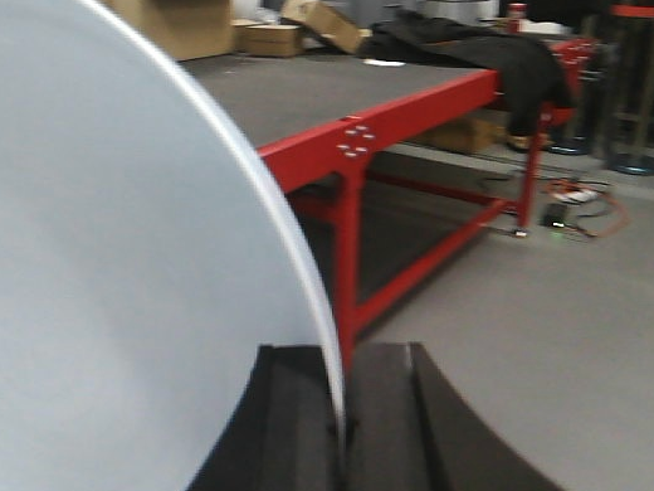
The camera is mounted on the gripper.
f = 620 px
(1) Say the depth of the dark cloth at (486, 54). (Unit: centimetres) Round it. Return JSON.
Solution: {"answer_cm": 199}
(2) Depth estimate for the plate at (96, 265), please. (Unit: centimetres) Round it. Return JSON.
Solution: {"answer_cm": 15}
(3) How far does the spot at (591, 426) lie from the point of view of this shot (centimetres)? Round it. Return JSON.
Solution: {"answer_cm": 165}
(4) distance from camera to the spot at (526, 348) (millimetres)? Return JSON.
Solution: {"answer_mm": 1959}
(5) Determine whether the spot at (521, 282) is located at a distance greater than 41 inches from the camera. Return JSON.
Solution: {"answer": true}
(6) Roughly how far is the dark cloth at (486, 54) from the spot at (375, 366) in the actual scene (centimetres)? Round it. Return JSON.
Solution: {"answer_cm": 205}
